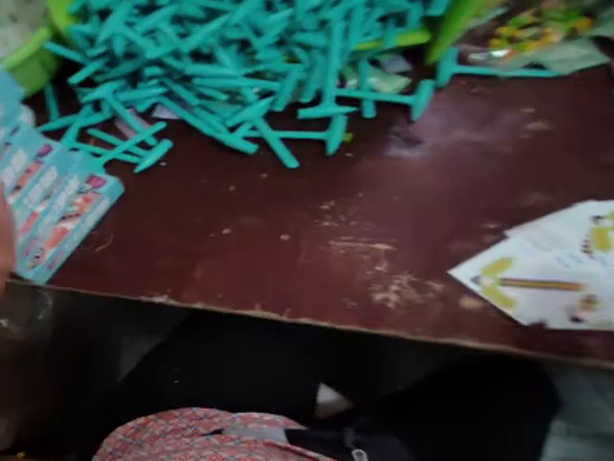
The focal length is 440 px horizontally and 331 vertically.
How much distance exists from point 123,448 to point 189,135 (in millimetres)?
468

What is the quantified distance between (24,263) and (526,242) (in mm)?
507

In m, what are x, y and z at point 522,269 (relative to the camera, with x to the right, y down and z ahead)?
(0.194, 0.058, 0.520)

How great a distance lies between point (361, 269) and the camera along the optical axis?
49.9 centimetres

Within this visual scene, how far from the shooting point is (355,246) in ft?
1.666

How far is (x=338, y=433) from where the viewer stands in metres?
0.382

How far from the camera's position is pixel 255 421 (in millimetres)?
384

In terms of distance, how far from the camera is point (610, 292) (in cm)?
52.3

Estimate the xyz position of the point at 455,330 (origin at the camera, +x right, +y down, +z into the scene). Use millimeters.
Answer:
(136, 132, 483)

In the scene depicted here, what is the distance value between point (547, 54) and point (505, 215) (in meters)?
0.249

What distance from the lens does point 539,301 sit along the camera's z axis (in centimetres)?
50.4

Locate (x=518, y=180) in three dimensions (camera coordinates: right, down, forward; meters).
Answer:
(0.196, -0.057, 0.569)

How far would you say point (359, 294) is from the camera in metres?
0.482

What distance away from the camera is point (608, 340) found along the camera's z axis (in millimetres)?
518

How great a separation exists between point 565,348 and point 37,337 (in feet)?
2.353

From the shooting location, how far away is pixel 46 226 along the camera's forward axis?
0.422m
